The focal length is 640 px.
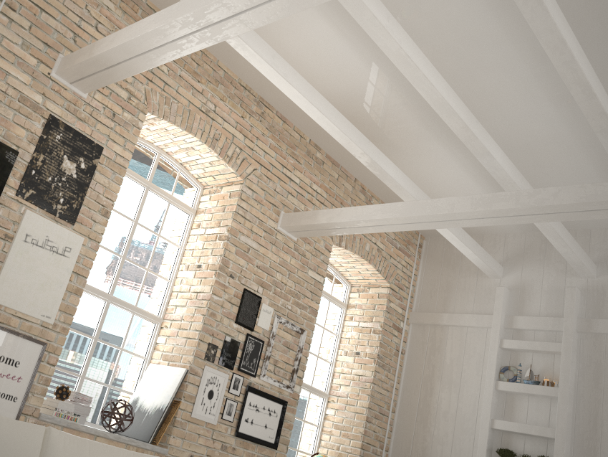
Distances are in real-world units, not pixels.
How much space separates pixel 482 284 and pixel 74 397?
5.85m

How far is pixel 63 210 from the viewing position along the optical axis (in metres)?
5.25

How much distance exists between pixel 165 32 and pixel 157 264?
311 cm

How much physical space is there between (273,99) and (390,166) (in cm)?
155

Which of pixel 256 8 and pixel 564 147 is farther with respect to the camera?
pixel 564 147

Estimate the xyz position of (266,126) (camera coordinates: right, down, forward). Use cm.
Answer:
(-43, -118, 738)

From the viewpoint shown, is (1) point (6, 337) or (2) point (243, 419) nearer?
(1) point (6, 337)

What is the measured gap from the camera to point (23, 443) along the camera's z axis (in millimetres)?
3552

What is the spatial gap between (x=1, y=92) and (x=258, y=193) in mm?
3089

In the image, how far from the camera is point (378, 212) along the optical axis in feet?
21.8

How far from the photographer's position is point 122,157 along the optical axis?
5774mm

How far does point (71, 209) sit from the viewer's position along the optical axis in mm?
5312

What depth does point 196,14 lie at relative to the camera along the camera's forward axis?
13.6 ft

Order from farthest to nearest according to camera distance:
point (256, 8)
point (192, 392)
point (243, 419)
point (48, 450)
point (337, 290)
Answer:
1. point (337, 290)
2. point (243, 419)
3. point (192, 392)
4. point (256, 8)
5. point (48, 450)

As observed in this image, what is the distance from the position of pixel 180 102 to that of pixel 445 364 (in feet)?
17.0

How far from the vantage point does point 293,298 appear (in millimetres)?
7568

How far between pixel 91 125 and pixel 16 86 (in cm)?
75

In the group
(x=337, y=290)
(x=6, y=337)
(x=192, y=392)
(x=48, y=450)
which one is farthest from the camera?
(x=337, y=290)

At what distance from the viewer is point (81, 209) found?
5.39 m

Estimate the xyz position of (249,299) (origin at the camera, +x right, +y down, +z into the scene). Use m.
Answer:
(-0.60, 0.77, 6.96)

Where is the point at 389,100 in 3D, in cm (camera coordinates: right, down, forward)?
(90, -136, 691)

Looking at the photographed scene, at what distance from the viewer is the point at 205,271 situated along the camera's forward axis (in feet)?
22.2

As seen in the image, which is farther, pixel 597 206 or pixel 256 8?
pixel 597 206
